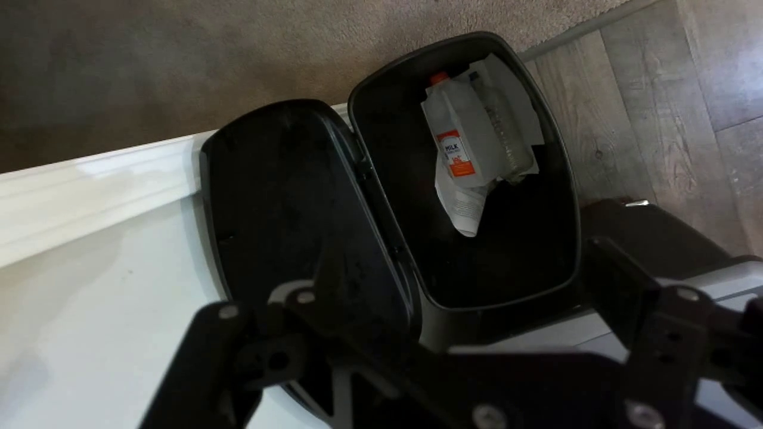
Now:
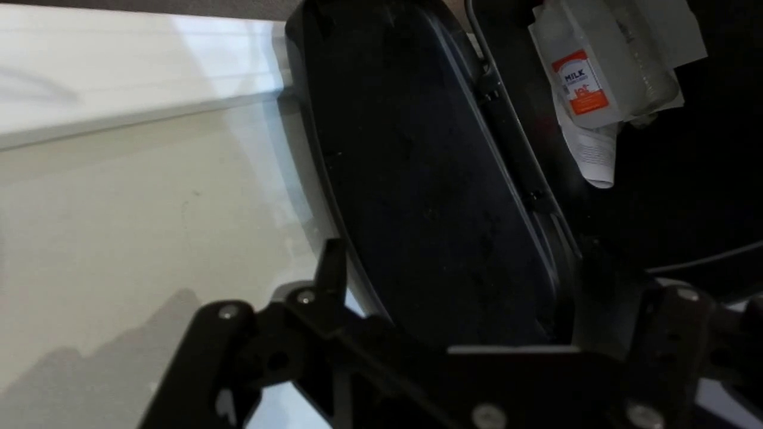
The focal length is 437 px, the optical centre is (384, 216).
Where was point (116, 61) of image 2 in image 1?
[86, 197]
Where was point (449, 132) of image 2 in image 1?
[330, 203]
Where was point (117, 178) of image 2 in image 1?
[83, 268]
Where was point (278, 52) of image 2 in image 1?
[194, 164]
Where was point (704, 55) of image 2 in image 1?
[542, 142]
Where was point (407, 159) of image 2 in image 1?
[292, 227]
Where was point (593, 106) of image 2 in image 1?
[465, 172]
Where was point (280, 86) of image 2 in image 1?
[193, 191]
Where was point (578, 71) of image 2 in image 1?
[454, 145]
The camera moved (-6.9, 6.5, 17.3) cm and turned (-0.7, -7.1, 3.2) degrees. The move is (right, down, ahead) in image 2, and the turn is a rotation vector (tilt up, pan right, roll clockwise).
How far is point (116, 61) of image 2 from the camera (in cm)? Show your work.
In image 1: (86, 197)
Lens distortion: small
Corrected for the turn = (86, 197) rotated by (0.7, 7.1, -3.2) degrees = (159, 207)
Shift in y = 207 - 61 = 146 px
Pixels from centre = 207 - 216 = -9 px
Depth = (focal length * move down - pixels from centre * move ahead) / shift = (437 * 6.5 - (-9) * 17.3) / 146 = (2840.5 - (-155.7)) / 146 = 2996.2 / 146 = 20.5 cm
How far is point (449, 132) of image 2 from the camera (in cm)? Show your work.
In image 1: (330, 203)
Lens distortion: small
Corrected for the turn = (330, 203) rotated by (0.7, 7.1, -3.2) degrees = (384, 199)
Shift in y = 199 - 132 = 67 px
Pixels from centre = 199 - 216 = -17 px
Depth = (focal length * move down - pixels from centre * move ahead) / shift = (437 * 6.5 - (-17) * 17.3) / 67 = (2840.5 - (-294.1)) / 67 = 3134.6 / 67 = 46.8 cm
